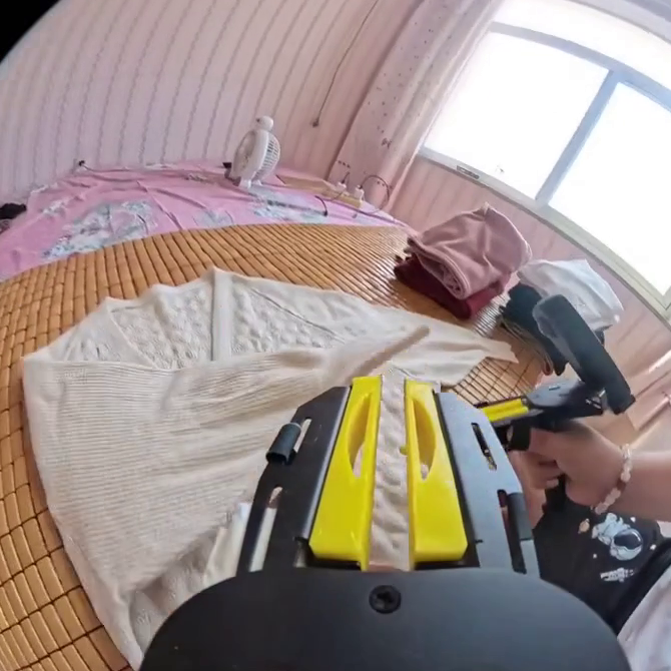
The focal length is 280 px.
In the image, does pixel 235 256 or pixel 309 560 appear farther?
pixel 235 256

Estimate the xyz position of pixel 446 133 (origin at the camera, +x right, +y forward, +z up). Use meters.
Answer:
(0.706, 1.677, 1.499)

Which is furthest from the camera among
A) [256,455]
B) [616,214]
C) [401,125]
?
[401,125]

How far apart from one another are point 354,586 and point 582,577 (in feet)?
1.164

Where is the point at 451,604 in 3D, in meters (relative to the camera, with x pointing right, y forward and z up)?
(0.019, 0.034, -0.050)

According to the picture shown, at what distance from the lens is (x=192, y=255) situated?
0.614 meters

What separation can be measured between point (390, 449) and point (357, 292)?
1.369 ft

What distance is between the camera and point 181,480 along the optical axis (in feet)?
0.791

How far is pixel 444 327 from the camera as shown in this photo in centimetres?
64.3

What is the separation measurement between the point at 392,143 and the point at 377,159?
0.171 m

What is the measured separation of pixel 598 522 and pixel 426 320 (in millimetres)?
530

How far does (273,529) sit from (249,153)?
136.5 centimetres

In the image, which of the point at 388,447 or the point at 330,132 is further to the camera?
the point at 330,132

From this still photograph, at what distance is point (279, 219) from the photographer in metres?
0.943

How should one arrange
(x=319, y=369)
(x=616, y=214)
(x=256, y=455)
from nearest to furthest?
(x=256, y=455) < (x=319, y=369) < (x=616, y=214)

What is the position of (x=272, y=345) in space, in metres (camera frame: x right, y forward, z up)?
(-0.098, 0.440, -0.013)

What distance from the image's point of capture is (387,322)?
1.929ft

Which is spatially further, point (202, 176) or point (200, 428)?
point (202, 176)

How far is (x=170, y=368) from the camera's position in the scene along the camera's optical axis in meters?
0.362

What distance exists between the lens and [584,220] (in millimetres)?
1188

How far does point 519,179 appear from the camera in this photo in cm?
142.5

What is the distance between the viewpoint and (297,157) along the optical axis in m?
1.939

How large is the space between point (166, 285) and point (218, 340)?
0.181 m
